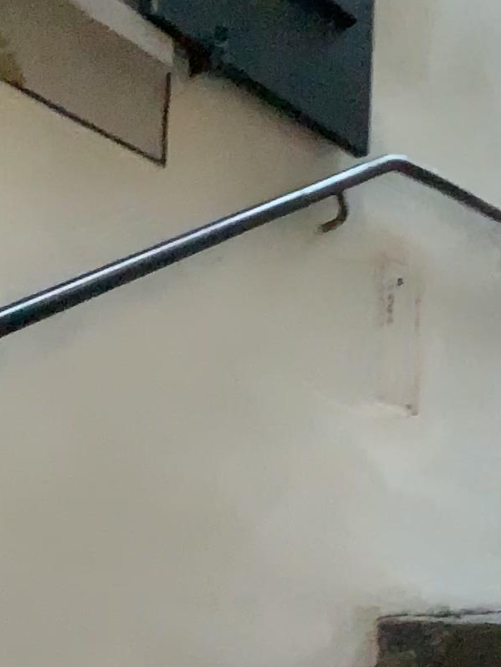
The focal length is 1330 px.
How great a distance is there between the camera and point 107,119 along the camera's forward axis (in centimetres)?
203

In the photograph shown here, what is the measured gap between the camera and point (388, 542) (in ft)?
8.34

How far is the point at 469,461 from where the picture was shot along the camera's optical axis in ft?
9.48

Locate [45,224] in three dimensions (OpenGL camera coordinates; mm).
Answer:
(-288, 151, -1911)

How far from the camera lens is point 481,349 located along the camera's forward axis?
298cm

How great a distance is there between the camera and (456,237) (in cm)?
286

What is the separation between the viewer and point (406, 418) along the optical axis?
2.66 metres

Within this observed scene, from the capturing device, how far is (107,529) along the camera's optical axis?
6.29 feet

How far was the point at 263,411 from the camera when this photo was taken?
89.6 inches

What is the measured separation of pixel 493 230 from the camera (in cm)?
297

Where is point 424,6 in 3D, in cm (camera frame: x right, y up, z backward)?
(37, 68, -290)
